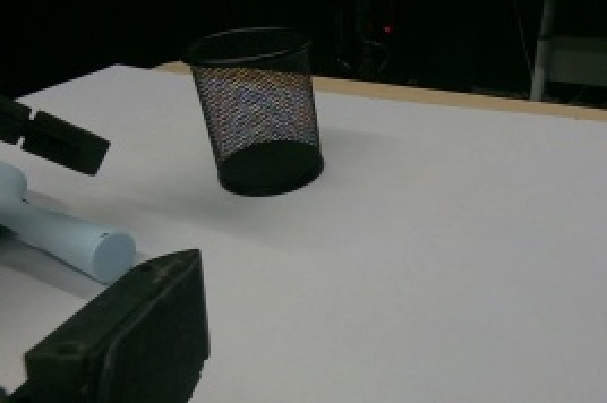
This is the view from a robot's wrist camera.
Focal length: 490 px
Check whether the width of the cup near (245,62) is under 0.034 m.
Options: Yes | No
No
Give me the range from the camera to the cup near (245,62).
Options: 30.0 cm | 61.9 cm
30.0 cm
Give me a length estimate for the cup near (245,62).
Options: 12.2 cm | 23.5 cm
12.2 cm
